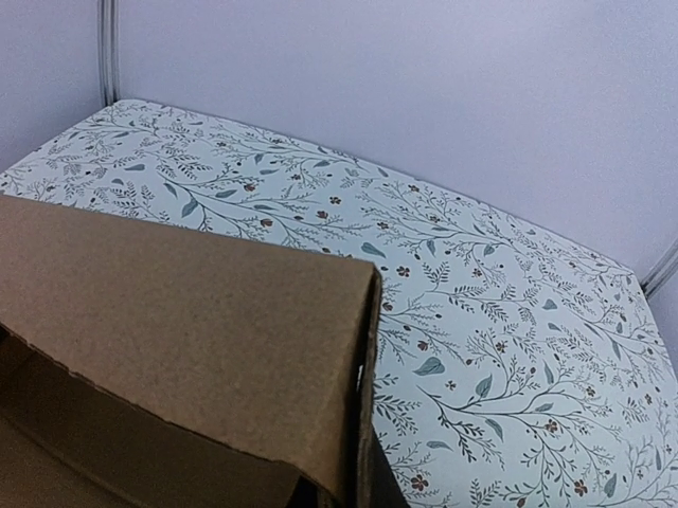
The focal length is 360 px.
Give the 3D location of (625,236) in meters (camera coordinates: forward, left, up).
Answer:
(0.537, -0.539, 0.029)

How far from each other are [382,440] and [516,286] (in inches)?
11.40

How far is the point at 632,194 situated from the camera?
1.597 feet

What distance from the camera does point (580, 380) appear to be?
1.142 ft

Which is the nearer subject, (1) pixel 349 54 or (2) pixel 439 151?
(1) pixel 349 54

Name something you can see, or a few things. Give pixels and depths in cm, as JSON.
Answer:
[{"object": "raised panel", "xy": [180, 307], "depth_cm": 5.9}]

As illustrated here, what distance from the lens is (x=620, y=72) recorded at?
38.1 cm

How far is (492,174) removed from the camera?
1.814ft

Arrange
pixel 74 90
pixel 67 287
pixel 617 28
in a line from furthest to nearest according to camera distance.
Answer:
pixel 74 90, pixel 617 28, pixel 67 287

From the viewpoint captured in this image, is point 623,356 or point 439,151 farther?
point 439,151

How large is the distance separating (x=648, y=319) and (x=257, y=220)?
660mm

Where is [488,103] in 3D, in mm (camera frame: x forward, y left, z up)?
(484, -224, 224)

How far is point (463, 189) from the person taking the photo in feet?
1.920

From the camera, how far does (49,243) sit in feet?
0.250

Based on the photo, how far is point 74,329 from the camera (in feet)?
0.172

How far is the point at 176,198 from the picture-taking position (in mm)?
424

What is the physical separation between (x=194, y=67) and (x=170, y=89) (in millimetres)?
78

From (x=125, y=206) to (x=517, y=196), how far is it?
0.595 metres
